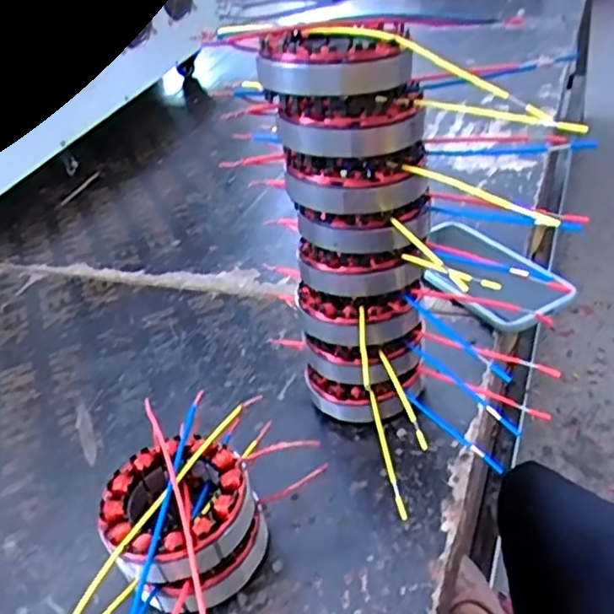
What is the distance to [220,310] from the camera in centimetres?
62.7

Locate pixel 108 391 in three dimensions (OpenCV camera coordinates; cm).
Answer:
(-17.0, 7.2, 56.2)

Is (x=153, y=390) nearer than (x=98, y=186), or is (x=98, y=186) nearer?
(x=153, y=390)

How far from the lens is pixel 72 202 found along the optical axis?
2.959 feet

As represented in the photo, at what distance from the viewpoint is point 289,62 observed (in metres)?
0.352

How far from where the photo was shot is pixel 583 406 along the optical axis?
1127 millimetres

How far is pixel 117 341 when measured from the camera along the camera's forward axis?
61.6 centimetres

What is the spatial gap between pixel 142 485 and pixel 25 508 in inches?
5.10

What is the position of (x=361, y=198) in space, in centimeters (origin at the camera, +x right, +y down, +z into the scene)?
(3.1, -6.2, 37.4)

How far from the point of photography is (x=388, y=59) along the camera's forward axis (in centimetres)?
35.5

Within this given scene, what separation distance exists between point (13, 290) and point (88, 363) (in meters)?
0.189

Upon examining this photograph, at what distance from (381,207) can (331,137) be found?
2.11 inches

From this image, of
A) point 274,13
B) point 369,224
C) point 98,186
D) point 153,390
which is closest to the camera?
point 369,224

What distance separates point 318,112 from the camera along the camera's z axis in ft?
1.175

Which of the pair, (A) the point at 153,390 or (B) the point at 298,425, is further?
(A) the point at 153,390

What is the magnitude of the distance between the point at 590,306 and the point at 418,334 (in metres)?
1.021

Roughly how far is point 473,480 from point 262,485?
0.143m

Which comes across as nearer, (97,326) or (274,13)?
(97,326)

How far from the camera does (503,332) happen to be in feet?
1.758

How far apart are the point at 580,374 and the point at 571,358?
61 millimetres

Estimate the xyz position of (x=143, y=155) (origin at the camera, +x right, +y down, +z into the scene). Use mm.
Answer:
(-257, -239, 1037)

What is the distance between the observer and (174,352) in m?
0.587

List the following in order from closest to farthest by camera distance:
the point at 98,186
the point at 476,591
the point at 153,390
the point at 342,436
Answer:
the point at 342,436 < the point at 153,390 < the point at 476,591 < the point at 98,186
